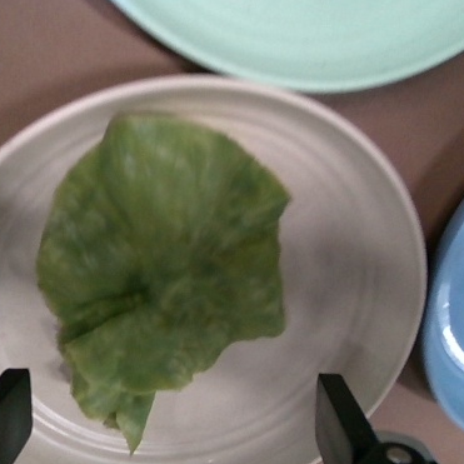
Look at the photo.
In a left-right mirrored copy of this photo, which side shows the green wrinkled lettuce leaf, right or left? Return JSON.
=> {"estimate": "right"}
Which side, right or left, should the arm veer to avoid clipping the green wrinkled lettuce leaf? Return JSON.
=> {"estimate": "right"}
